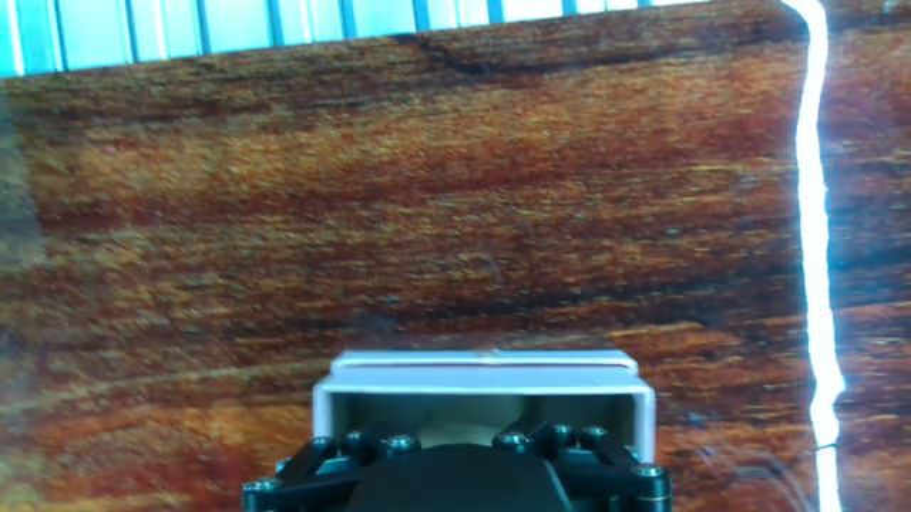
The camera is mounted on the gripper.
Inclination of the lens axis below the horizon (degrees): 88°
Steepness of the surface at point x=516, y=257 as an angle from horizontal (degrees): 0°
